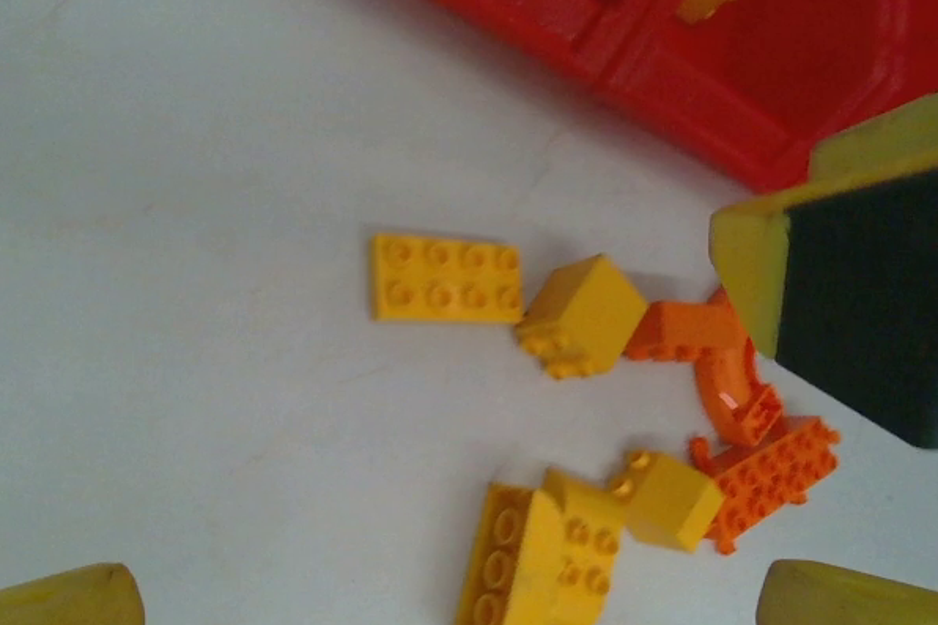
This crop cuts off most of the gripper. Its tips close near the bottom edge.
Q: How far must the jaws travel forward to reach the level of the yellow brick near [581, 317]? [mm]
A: 156 mm.
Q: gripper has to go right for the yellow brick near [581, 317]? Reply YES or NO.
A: YES.
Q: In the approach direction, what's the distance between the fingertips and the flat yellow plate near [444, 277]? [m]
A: 0.160 m.
